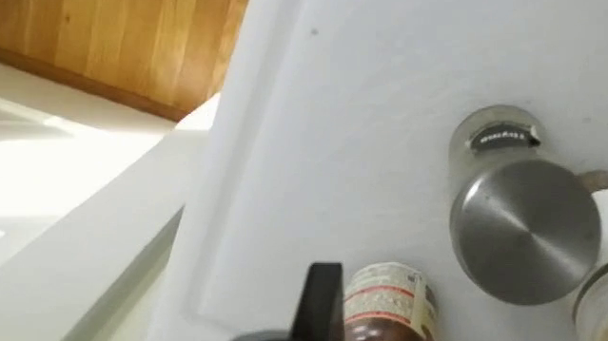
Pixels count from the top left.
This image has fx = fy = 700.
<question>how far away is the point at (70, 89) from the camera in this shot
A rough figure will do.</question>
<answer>137 centimetres</answer>
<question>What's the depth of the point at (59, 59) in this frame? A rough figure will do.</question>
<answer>138 centimetres</answer>
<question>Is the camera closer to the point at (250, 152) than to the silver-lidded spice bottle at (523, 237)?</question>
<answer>Nope</answer>
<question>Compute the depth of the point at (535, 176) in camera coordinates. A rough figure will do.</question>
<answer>20 centimetres</answer>
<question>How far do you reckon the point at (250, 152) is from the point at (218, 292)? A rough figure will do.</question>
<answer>8 centimetres</answer>
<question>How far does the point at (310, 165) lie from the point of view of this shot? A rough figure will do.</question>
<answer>31 centimetres</answer>
